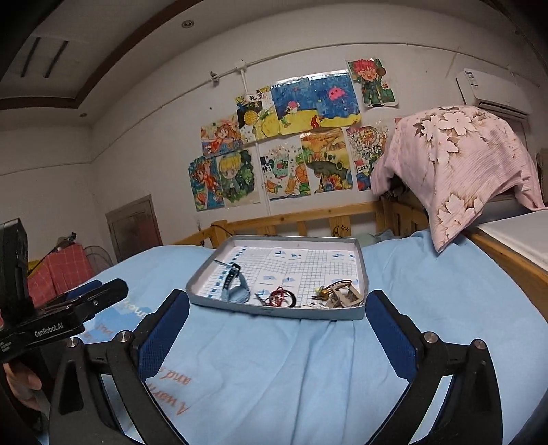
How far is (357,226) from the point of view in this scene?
114.5 centimetres

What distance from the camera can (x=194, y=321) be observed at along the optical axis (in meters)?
0.350

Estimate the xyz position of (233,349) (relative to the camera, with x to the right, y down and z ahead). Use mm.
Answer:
(-65, 180, 280)

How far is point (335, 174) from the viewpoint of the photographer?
3.719 feet

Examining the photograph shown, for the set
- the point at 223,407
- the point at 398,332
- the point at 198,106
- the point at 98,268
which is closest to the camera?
the point at 398,332

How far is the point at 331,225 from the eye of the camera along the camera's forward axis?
1162 millimetres

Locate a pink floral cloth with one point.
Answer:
(455, 164)

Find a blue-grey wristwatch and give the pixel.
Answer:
[236,283]

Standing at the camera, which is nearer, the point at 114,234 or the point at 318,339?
the point at 318,339

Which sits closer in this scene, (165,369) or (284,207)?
(165,369)

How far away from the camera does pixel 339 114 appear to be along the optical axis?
3.393ft

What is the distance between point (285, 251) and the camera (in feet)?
1.787

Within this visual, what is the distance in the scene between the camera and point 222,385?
207mm

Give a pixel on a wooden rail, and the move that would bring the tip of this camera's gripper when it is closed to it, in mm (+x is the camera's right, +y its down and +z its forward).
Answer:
(308,215), offset (181, -123, 1057)

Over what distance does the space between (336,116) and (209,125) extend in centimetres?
82.8

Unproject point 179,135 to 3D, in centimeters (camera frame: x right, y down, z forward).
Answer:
(-70.8, -70.7, 132.8)

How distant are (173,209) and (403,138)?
1542 mm

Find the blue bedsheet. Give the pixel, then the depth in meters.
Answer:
[308,376], 0.207 meters

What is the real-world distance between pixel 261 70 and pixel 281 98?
0.899ft

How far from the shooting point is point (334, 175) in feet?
3.726

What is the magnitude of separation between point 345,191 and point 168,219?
1319 millimetres

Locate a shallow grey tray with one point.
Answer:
[274, 313]
